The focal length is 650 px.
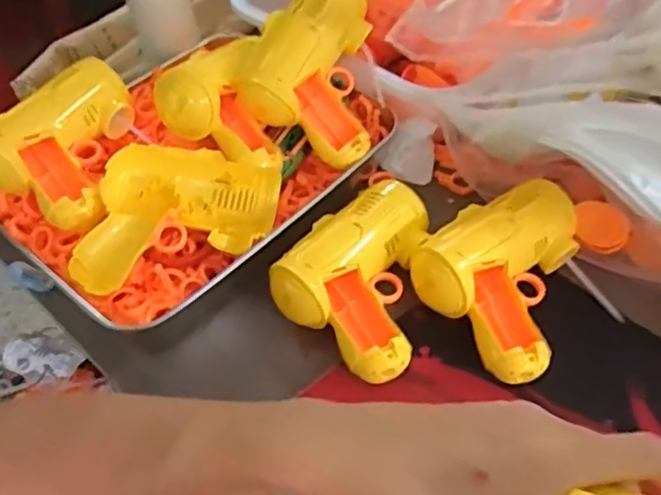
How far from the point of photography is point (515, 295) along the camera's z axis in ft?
1.48

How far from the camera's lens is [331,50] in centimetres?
52.7

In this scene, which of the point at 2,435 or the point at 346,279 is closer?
the point at 2,435

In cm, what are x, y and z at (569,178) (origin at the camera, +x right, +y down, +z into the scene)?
(20.0, -5.8, 54.1)

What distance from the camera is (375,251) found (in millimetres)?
473

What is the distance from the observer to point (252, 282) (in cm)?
49.0

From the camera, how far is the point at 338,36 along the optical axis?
0.53 metres

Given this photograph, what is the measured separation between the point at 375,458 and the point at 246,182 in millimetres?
315

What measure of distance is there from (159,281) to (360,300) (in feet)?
0.49

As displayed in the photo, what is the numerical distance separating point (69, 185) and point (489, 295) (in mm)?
346

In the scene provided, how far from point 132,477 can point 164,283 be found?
228mm

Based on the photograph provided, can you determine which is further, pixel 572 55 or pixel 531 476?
pixel 572 55

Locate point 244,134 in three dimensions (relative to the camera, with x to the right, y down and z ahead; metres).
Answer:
(-0.074, -0.096, 0.550)

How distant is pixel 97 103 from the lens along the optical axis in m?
0.54

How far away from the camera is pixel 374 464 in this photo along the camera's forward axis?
0.23m

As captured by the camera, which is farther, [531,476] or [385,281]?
[385,281]

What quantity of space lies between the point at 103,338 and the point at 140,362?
0.104 ft

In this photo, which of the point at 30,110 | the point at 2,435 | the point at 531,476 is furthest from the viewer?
the point at 30,110

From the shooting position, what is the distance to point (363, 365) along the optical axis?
428 mm

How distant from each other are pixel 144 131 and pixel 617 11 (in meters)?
0.40

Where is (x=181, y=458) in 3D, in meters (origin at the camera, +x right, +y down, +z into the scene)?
(-0.058, 0.083, 0.253)

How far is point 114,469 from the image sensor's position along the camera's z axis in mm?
264

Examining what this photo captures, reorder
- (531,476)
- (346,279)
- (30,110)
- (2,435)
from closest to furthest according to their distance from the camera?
(531,476)
(2,435)
(346,279)
(30,110)
